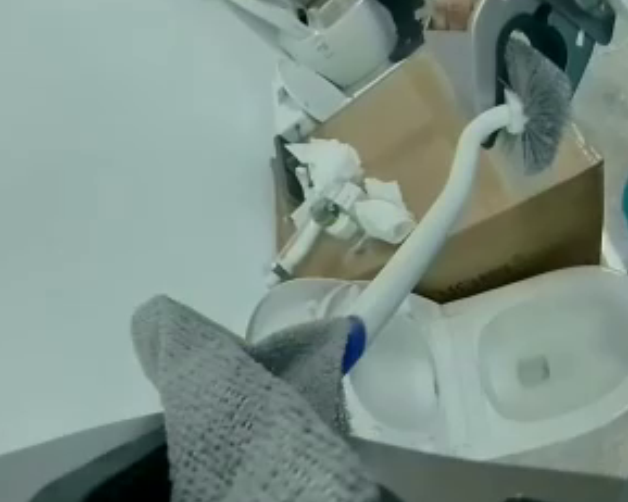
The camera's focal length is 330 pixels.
does the spot at pixel [61, 77] sit closer to the lens than the spot at pixel [290, 116] does
Write 1 for yes and 0 for no. 1
If I drew a straight line from the spot at pixel [61, 77] to the spot at pixel [40, 64], how long would it be? Tell me briefly. roughly 7.2 centimeters
Find the distance between the spot at pixel [209, 9] and the camera. Tell me briefly. The depth is 143.9 centimeters.
Tell me if the spot at pixel [40, 64] is nearer to the camera than 40 centimeters. Write 1 for yes and 0 for no. 0
Depth estimate for the spot at pixel [487, 231], please. Tell me briefly. Looks like 70.3 centimeters.
